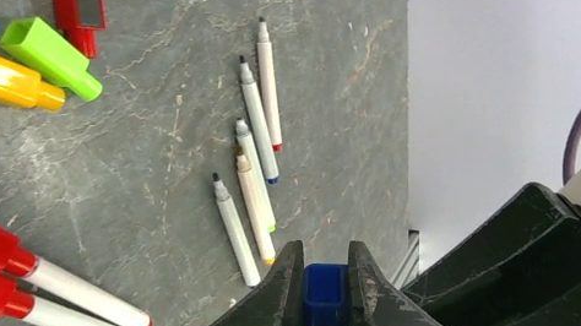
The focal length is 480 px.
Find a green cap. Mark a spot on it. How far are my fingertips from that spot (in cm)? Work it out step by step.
Where the fingertips would meet: pixel (326, 248), depth ~ 14.9 cm
Green cap: pixel (27, 39), depth ~ 15.3 cm
Forward = object depth - fingertip depth = 15.3 - 14.9 = 0.4 cm
Right of the fingertips ~ -9.7 cm
Down from the fingertips ~ -6.7 cm
Total distance = sqrt(forward**2 + right**2 + down**2) = sqrt(0.4**2 + (-9.7)**2 + (-6.7)**2) = 11.8 cm
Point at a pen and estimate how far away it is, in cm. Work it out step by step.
Location: (248, 83)
Edges: (242, 56), (273, 182)
Size in pixels = sqrt((273 - 242)**2 + (182 - 56)**2) = 130 px
Actual size ~ 8.4 cm
Distance from the camera = focal length * actual size / size in pixels = 480 * 8.4 / 130 = 31.0 cm
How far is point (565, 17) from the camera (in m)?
0.629
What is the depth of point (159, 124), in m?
0.230
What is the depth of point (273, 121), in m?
0.316
